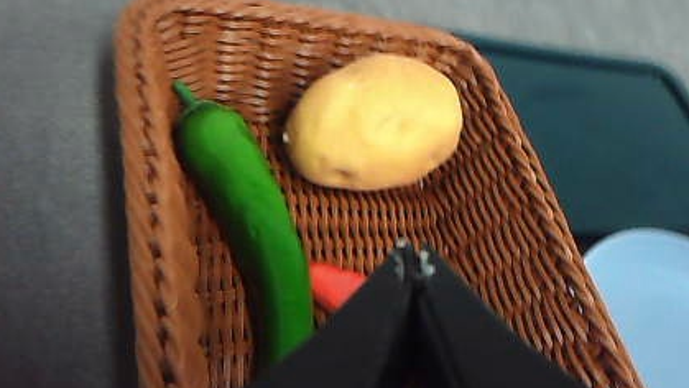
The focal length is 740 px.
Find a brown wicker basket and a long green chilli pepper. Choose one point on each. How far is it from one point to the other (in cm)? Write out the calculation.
Brown wicker basket: at (155, 219), depth ≈ 26.1 cm
Long green chilli pepper: at (245, 211), depth ≈ 30.7 cm
Difference in the image plane ≈ 2.1 cm
Depth difference = 30.7 - 26.1 = 4.6 cm
Total distance = sqrt(difference in the image plane^2 + depth difference^2) = sqrt(2.1^2 + 4.6^2) = 5.1 cm
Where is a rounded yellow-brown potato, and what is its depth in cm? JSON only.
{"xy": [372, 120], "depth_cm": 33.2}
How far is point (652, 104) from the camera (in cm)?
57.9
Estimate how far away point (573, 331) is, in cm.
32.7
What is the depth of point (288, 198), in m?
0.35
